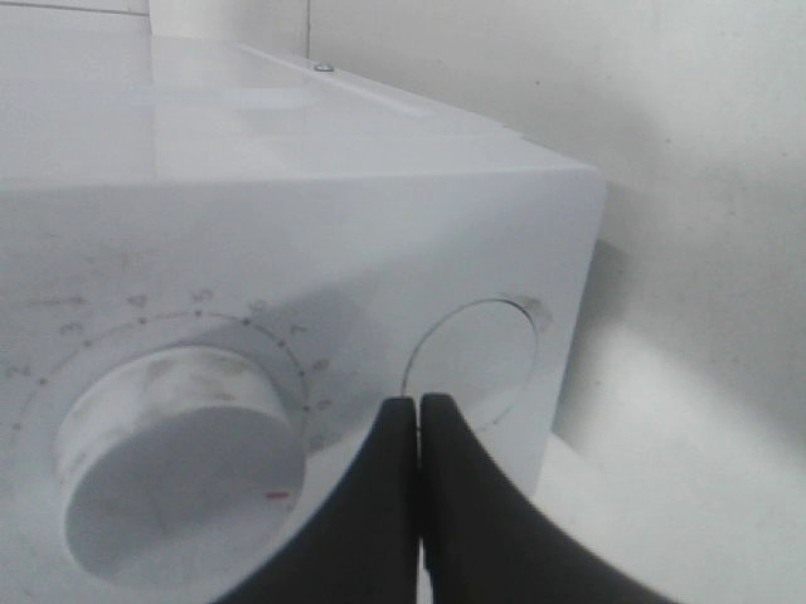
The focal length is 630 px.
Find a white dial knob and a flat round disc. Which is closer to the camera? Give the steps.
White dial knob: pixel (178, 467), depth ≈ 9.5 cm
Flat round disc: pixel (472, 365), depth ≈ 13.7 cm
Depths: 9.5 < 13.7
Closer to the camera: white dial knob
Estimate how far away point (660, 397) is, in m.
0.150
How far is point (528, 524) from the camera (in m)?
0.077
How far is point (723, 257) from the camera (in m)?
0.132
